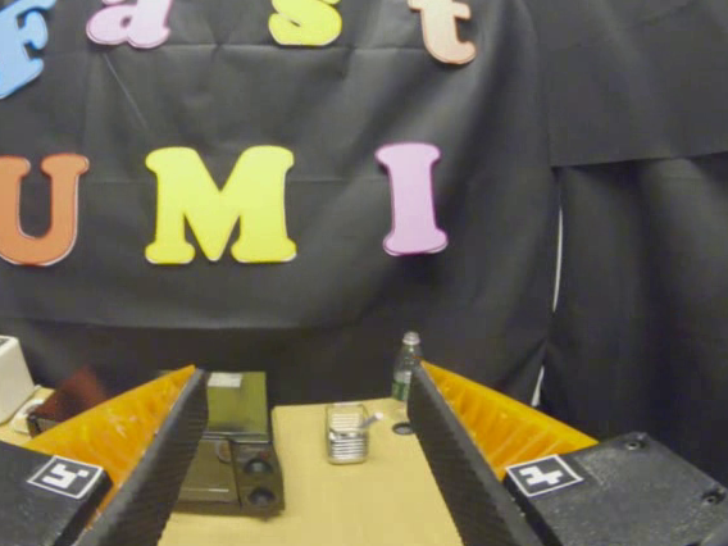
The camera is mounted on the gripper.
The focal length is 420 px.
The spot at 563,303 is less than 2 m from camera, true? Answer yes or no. Yes.
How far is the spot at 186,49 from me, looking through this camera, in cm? Estimated at 82.3 cm.
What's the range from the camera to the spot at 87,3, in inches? Depth: 26.7 in.
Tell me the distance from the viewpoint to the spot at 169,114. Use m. Close to 0.845 m.
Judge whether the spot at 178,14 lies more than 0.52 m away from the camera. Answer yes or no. Yes.
